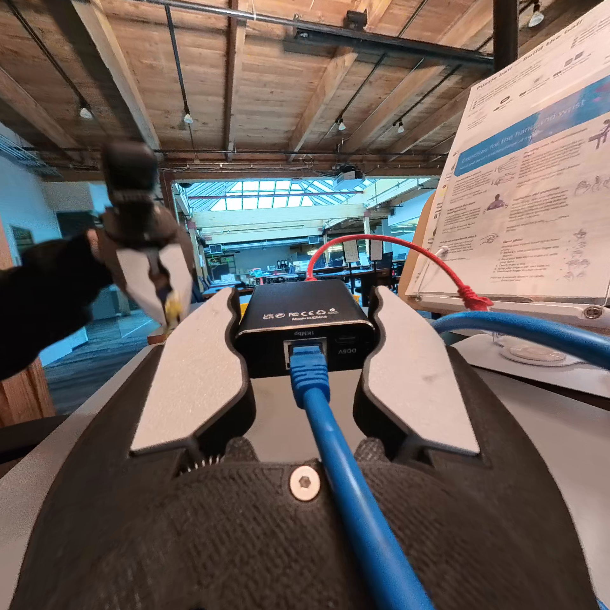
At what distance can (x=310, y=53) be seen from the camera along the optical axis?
3.114 meters

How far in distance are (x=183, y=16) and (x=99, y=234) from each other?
12.085ft

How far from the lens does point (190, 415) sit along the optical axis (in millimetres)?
66

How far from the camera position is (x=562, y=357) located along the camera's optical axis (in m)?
0.353

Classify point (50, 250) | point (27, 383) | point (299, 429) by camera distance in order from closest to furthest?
point (299, 429) → point (50, 250) → point (27, 383)

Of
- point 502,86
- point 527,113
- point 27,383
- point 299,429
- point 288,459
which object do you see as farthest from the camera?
point 27,383

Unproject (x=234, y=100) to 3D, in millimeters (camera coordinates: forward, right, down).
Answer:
(3376, -924, -2701)

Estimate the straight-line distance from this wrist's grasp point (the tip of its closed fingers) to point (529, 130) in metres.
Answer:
0.437

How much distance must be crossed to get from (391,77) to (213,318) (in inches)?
197.80

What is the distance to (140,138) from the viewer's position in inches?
168.98

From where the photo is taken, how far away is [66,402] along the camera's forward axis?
7.420 ft

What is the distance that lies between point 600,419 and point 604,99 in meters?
0.347

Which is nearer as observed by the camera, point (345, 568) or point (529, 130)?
point (345, 568)

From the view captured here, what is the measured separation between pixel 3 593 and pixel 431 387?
278 millimetres

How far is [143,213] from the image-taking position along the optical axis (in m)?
0.302

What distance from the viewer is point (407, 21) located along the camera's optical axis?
9.290 feet

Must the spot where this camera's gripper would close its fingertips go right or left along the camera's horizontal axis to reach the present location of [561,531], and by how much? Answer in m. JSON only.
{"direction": "right", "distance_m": 0.047}

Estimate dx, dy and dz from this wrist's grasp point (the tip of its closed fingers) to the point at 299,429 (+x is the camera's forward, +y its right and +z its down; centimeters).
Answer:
(13.6, -0.7, 14.5)

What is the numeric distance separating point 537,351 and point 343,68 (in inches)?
153.62

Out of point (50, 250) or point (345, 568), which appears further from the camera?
point (50, 250)

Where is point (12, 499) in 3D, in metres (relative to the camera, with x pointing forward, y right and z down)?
(0.229, -0.262, 0.175)

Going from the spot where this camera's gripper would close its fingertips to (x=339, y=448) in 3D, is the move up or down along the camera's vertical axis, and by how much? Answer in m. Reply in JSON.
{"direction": "down", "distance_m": 0.040}

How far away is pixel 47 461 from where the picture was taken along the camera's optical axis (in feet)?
0.910

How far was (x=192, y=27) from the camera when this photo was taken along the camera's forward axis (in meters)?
2.620

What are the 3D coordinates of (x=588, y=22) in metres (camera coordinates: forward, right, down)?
(0.352, 0.389, -0.389)

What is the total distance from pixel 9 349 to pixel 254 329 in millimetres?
451

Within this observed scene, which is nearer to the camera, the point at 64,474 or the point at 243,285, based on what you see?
the point at 64,474
